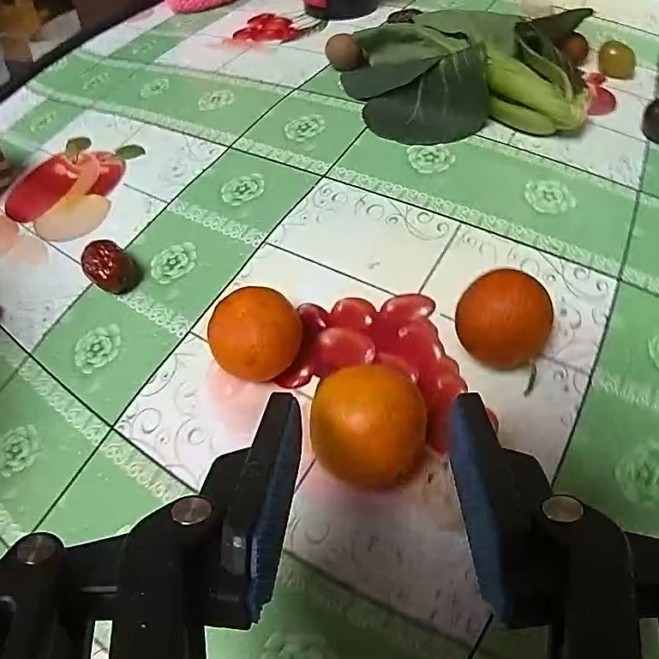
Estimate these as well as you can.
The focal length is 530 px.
true width of the orange @ (254, 326)	3 centimetres
depth reading for the orange @ (254, 326)	16 centimetres
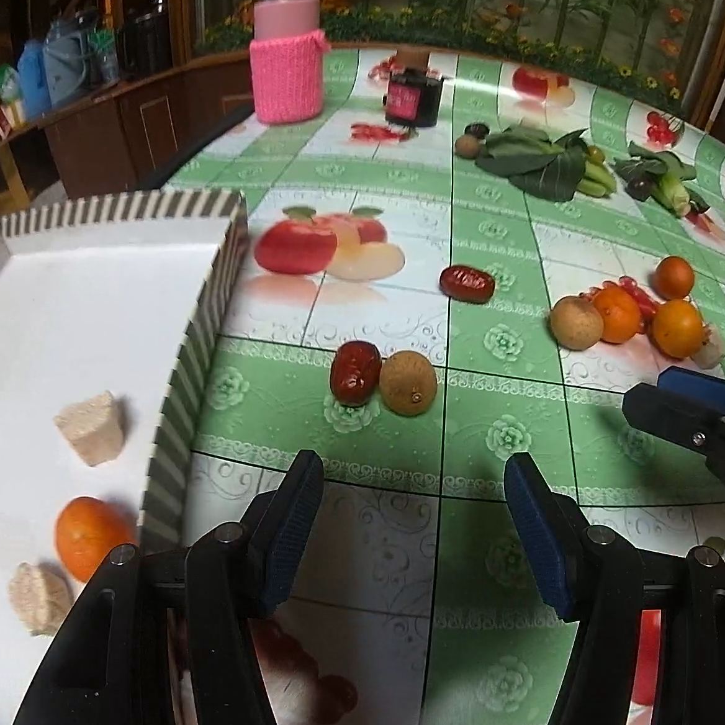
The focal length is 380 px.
true width of the dark red date @ (356, 362)	2 centimetres
depth reading for the small brown round fruit @ (573, 320)	18 centimetres
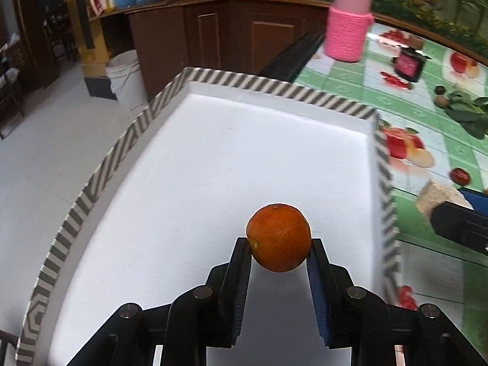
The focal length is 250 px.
depth reading for the orange @ (279, 237)	10 centimetres
